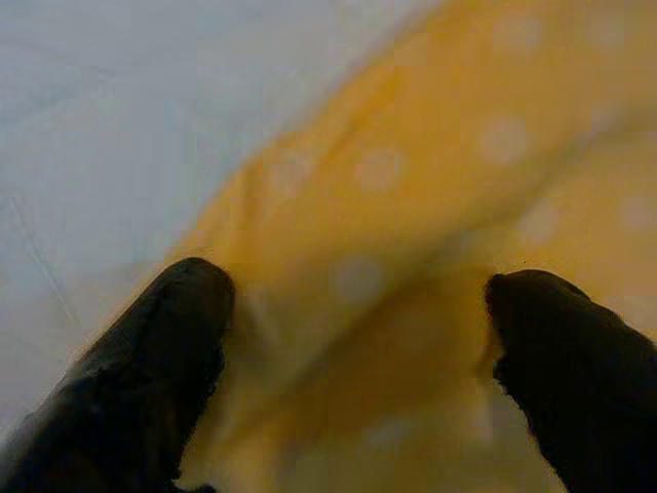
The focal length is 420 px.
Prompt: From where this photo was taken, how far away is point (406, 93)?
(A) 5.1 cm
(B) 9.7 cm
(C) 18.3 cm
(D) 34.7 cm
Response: B

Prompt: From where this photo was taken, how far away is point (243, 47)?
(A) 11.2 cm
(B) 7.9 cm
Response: A

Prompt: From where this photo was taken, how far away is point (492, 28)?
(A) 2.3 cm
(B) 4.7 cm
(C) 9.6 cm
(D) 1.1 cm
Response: C

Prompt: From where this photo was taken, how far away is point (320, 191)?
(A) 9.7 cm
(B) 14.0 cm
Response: A

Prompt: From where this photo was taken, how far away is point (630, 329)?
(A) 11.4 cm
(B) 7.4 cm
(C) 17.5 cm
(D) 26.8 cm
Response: B

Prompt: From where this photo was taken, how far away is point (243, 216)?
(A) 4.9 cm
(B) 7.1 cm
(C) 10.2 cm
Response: C

